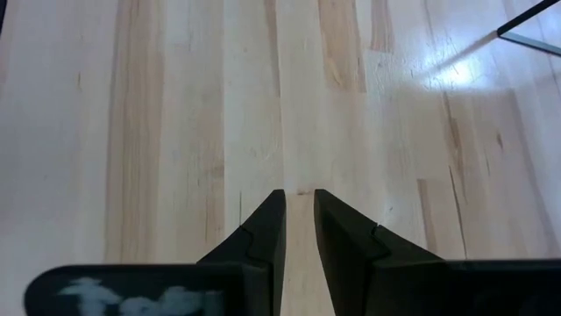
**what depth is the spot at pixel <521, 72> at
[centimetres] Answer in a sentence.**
The z-distance from the camera to the spot at pixel <521, 72> is 35.7 cm.

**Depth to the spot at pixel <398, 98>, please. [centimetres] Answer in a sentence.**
Measured from the camera, the spot at pixel <398, 98> is 27.7 cm away.

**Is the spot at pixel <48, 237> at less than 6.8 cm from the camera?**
no

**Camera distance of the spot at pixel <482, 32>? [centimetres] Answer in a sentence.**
The camera is separated from the spot at pixel <482, 32> by 34.8 cm.

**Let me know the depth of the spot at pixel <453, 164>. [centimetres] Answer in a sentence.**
The spot at pixel <453, 164> has a depth from the camera of 28.2 cm.

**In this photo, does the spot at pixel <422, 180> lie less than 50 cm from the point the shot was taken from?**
yes

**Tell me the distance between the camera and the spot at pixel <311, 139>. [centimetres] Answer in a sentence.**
By my estimate, the spot at pixel <311, 139> is 23.5 cm from the camera.

